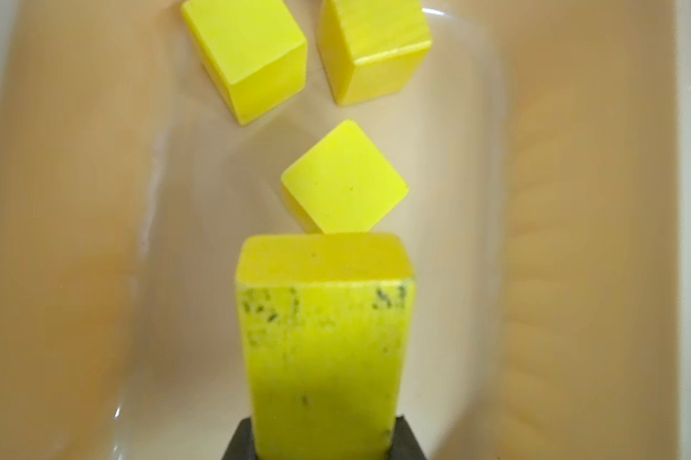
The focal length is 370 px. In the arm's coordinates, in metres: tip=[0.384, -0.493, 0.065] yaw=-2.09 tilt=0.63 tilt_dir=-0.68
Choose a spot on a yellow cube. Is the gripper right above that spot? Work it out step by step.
Yellow cube: pixel (375, 37)
Where the gripper would land: (321, 437)
Offset right in the image ≈ 0.019 m
Offset up in the image ≈ 0.111 m
Image right, in the arm's axes = (cos(yaw), sin(yaw)) = (cos(-2.09), sin(-2.09)) = (-0.496, -0.868)
Image up, in the arm's axes = (-sin(yaw), cos(yaw)) = (0.868, -0.496)
Move = offset right × image right + offset up × image up = 0.019 × (-0.496, -0.868) + 0.111 × (0.868, -0.496) = (0.087, -0.072) m
Goal = tip + move = (0.384, -0.493) + (0.087, -0.072) = (0.471, -0.565) m
Length of the move = √(0.087² + (-0.072)²) = 0.113 m
Lined up (within 0.02 m)? 0.113 ≥ 0.02, so no
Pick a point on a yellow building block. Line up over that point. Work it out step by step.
Yellow building block: pixel (250, 40)
Where the gripper would land: (321, 437)
Offset right in the image ≈ -0.020 m
Offset up in the image ≈ 0.108 m
Image right, in the arm's axes = (cos(yaw), sin(yaw)) = (cos(-2.09), sin(-2.09)) = (-0.496, -0.868)
Image up, in the arm's axes = (-sin(yaw), cos(yaw)) = (0.868, -0.496)
Move = offset right × image right + offset up × image up = -0.020 × (-0.496, -0.868) + 0.108 × (0.868, -0.496) = (0.104, -0.036) m
Goal = tip + move = (0.384, -0.493) + (0.104, -0.036) = (0.488, -0.529) m
Length of the move = √(0.104² + (-0.036)²) = 0.110 m
Lined up before moving (within 0.02 m)? 0.110 ≥ 0.02, so no
